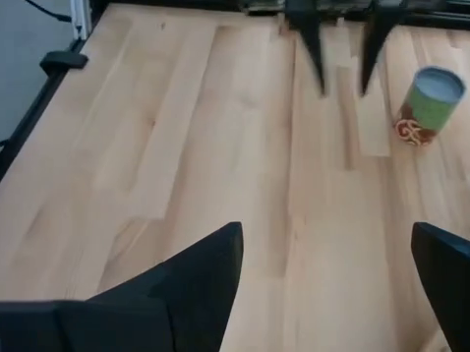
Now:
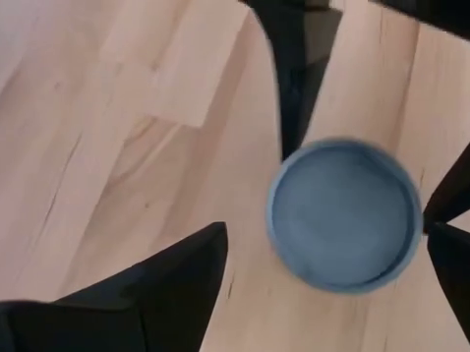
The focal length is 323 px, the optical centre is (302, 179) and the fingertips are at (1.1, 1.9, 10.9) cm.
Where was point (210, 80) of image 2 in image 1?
[166, 188]
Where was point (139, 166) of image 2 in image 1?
[125, 250]
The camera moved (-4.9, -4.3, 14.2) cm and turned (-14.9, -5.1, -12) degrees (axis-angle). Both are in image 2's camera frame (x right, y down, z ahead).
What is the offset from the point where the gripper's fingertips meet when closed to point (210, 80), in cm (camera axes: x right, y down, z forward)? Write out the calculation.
Match in image 1: (166, 188)
Lens distortion: small
Without the rotation = (166, 188) rotated by (14.9, 5.1, 12) degrees = (204, 78)
Disparity in x = 204 - 210 = -6 px, too small to triangulate
Estimated depth ~ 23.3 cm
Right of the camera = (x - centre x) * depth / focal length = (210 - 302) * 23.3 / 323 = -6.6 cm
Down from the camera = (y - centre y) * depth / focal length = (80 - 179) * 23.3 / 323 = -7.1 cm
Offset = (right, down, depth) - fingertips = (-6.6, -7.1, 23.3) - (1.1, 1.9, 10.9) = (-7.7, -9.0, 12.4) cm
If I closed now, would that point be between the fingertips? no
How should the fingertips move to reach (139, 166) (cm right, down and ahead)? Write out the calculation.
Match in image 1: (125, 250)
Lens distortion: small
Without the rotation = (125, 250) rotated by (14.9, 5.1, 12) degrees = (160, 131)
Disparity in y = 131 - 166 = -35 px
Pixels from centre = 131 - 179 = -48 px
Depth = (focal length * move down - pixels from centre * move ahead) / disparity = (323 * (-4.3) - (-48) * 14.2) / (-35) = (-1388.9 - (-681.6)) / (-35) = -707.3 / (-35) = 20.2 cm
Right of the camera = (x - centre x) * depth / focal length = (139 - 302) * 20.2 / 323 = -10.2 cm
Down from the camera = (y - centre y) * depth / focal length = (166 - 179) * 20.2 / 323 = -0.8 cm
Offset = (right, down, depth) - fingertips = (-10.2, -0.8, 20.2) - (1.1, 1.9, 10.9) = (-11.3, -2.7, 9.3) cm
If I closed now, would that point be between the fingertips? no
